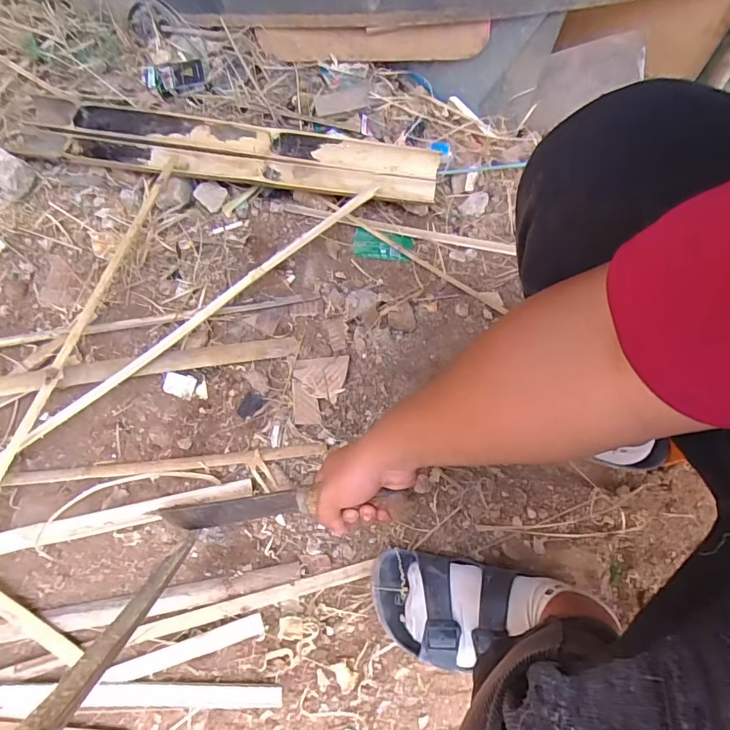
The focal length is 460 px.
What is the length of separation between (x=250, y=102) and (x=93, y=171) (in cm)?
31.5

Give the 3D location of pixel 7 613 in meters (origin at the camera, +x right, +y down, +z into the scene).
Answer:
(-0.426, 0.297, 0.553)

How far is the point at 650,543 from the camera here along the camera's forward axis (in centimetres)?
59.8

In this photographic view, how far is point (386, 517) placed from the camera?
466 mm

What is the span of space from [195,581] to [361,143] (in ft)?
2.349

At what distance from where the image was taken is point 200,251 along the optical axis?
2.622ft

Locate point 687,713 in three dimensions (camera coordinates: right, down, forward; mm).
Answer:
(143, 154, 205)

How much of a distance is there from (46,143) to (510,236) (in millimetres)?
849

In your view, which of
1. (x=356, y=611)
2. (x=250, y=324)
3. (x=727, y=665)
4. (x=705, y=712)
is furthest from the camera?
(x=250, y=324)

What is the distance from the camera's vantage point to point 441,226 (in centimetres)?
80.6

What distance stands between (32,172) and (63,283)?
22.6 cm

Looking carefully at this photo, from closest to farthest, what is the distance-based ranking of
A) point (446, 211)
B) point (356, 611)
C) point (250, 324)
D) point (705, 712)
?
1. point (705, 712)
2. point (356, 611)
3. point (250, 324)
4. point (446, 211)

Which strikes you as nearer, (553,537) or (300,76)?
(553,537)

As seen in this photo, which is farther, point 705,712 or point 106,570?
point 106,570

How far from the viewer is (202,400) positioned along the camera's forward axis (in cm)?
69.7

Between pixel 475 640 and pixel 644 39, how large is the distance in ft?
3.228

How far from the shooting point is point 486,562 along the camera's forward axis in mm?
589

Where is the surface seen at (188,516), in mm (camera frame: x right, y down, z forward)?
(-219, 188, 575)

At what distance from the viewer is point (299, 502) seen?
0.495 m

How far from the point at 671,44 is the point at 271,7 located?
733 mm

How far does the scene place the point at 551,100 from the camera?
849 millimetres

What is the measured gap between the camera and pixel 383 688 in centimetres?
53.7

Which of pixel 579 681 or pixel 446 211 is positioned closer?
pixel 579 681
